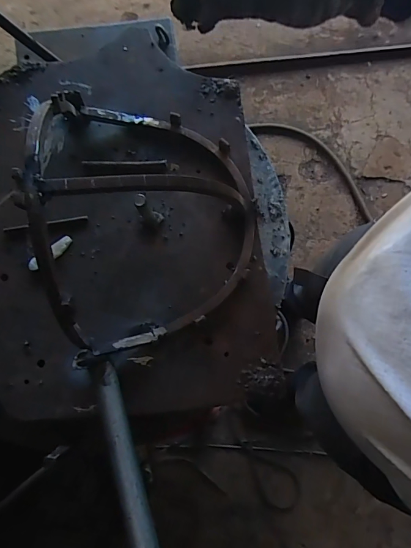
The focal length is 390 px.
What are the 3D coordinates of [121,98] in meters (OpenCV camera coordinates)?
(-0.095, -0.198, 0.433)

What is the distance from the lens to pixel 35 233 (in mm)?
283

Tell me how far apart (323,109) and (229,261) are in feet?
3.91

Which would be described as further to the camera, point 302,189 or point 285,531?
point 302,189

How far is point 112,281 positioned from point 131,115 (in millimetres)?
181

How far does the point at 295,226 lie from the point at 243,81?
55.8 cm

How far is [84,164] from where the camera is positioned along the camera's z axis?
0.41 meters

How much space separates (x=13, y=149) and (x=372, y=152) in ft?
4.07

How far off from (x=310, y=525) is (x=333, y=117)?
1.32 m

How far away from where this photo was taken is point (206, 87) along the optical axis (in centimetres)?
42.9

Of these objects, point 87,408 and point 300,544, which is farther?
point 300,544

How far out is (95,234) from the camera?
0.40m

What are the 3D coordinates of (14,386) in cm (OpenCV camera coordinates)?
(-18.5, 10.9, 37.5)

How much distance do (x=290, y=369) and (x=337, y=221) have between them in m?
0.52

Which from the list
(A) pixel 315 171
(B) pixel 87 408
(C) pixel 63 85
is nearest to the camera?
(B) pixel 87 408

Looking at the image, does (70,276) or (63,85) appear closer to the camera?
(70,276)

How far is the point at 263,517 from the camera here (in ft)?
3.70

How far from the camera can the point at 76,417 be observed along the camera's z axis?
36.9 centimetres

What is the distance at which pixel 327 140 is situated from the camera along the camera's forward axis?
52.79 inches

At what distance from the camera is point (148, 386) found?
0.37m

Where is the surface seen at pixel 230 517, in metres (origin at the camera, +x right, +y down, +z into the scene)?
(0.075, 0.714, 1.131)

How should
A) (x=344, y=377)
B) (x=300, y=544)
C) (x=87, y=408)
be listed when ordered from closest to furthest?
(x=344, y=377) → (x=87, y=408) → (x=300, y=544)

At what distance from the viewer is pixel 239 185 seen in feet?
1.31
